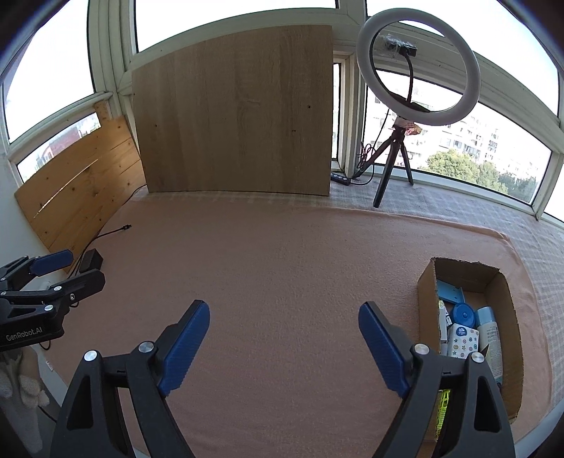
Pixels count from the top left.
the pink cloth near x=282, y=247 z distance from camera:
0.39m
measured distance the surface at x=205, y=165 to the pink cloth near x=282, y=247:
0.31m
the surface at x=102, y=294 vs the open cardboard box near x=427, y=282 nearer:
the open cardboard box near x=427, y=282
